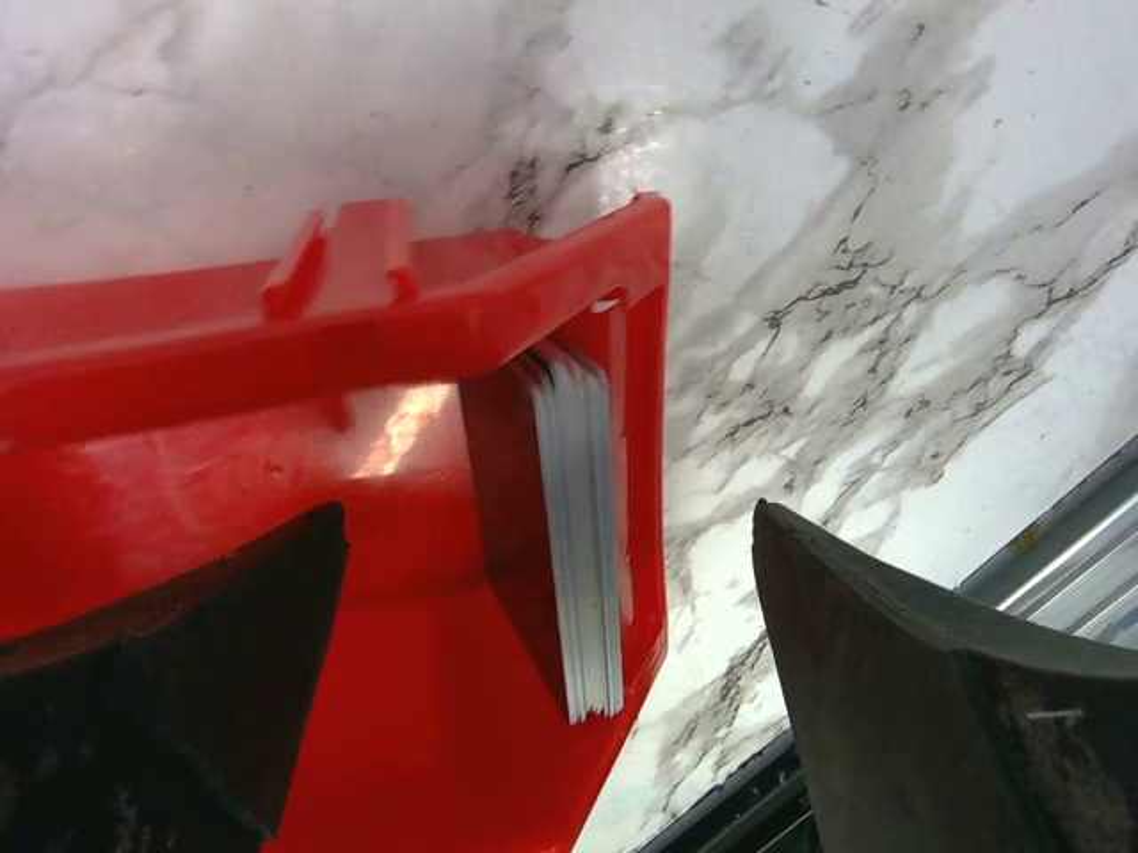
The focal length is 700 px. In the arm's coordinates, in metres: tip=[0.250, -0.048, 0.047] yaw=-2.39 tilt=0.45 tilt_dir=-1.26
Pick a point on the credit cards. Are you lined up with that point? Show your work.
Credit cards: at (584, 534)
Going straight down, the gripper lands at: (547, 522)
Gap right in the image ≈ 0.005 m
Gap up in the image ≈ 0.008 m
Image right, in the arm's axes = (cos(yaw), sin(yaw)) = (cos(-2.39), sin(-2.39)) = (-0.731, -0.683)
Image up, in the arm's axes = (-sin(yaw), cos(yaw)) = (0.683, -0.731)
Move = gap right × image right + gap up × image up = 0.005 × (-0.731, -0.683) + 0.008 × (0.683, -0.731) = (0.002, -0.009) m
Goal = tip + move = (0.250, -0.048) + (0.002, -0.009) = (0.252, -0.057) m
Length of the move = √(0.002² + (-0.009)²) = 0.009 m
Lined up (within 0.02 m)? 0.009 < 0.02, so yes
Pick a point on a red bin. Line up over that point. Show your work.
Red bin: at (356, 302)
Going straight down, the gripper lands at: (547, 522)
Gap right in the image ≈ -0.027 m
Gap up in the image ≈ 0.061 m
Image right, in the arm's axes = (cos(yaw), sin(yaw)) = (cos(-2.39), sin(-2.39)) = (-0.731, -0.683)
Image up, in the arm's axes = (-sin(yaw), cos(yaw)) = (0.683, -0.731)
Move = gap right × image right + gap up × image up = -0.027 × (-0.731, -0.683) + 0.061 × (0.683, -0.731) = (0.061, -0.026) m
Goal = tip + move = (0.250, -0.048) + (0.061, -0.026) = (0.311, -0.074) m
Length of the move = √(0.061² + (-0.026)²) = 0.066 m
Lined up before moving (within 0.02 m)? 0.066 ≥ 0.02, so no
